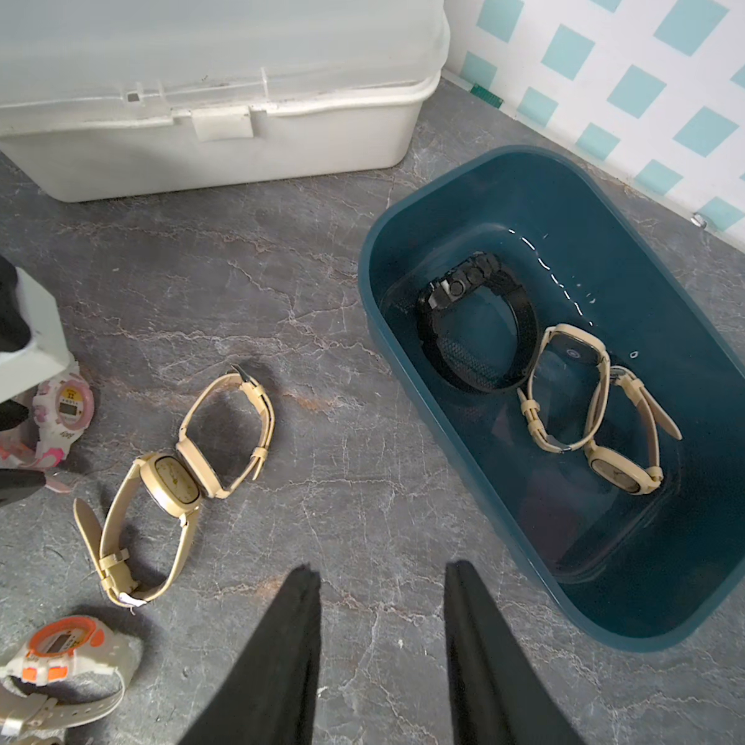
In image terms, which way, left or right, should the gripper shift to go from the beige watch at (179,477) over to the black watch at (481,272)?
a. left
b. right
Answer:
b. right
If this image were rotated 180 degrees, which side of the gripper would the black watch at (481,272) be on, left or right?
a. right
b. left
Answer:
b. left
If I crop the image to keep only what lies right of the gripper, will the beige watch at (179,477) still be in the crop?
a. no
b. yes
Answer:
a. no
